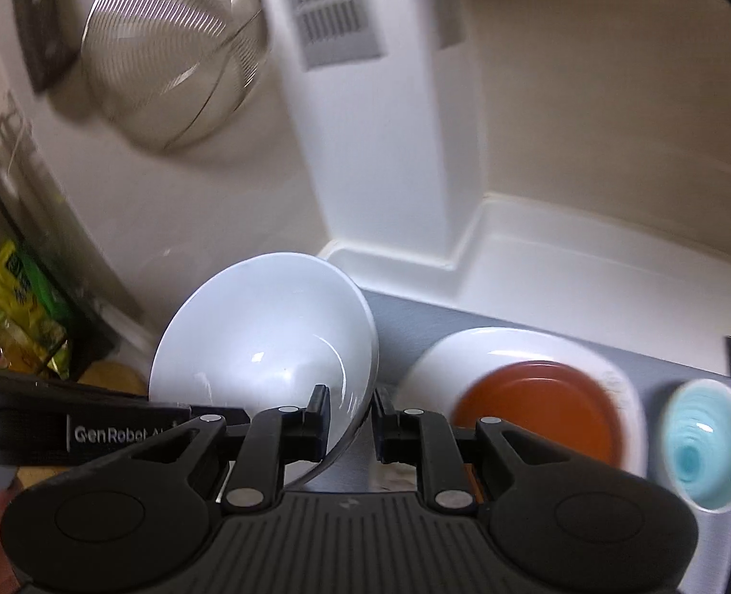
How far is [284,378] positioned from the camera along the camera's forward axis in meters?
0.179

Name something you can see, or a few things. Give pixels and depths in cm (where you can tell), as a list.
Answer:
- orange plate (538, 409): 26.6 cm
- white square plate (461, 348): 30.4 cm
- white ledge (552, 261): 40.3 cm
- blue-glazed bowl (701, 448)
- metal strainer (168, 65): 16.0 cm
- white wall column (380, 147): 30.2 cm

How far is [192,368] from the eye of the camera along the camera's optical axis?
0.548 ft

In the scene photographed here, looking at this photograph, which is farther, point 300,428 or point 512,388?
point 512,388

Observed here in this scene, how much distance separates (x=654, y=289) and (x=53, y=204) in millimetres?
607

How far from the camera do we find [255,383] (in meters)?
0.178

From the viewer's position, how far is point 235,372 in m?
0.177

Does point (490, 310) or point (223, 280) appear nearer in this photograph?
point (223, 280)

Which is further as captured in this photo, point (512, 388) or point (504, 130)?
point (504, 130)

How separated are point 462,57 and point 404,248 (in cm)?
21.4

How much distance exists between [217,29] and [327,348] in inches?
8.04

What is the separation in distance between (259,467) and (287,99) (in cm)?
32.9

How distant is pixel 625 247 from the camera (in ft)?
1.175

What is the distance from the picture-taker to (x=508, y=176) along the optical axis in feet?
1.323

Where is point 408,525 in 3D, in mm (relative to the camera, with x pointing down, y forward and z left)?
(37, 49, -7)

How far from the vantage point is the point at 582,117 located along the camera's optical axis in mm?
298

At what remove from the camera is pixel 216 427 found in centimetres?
8.1

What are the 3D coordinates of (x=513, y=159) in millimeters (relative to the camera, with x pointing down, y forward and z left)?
(-167, 384, -180)
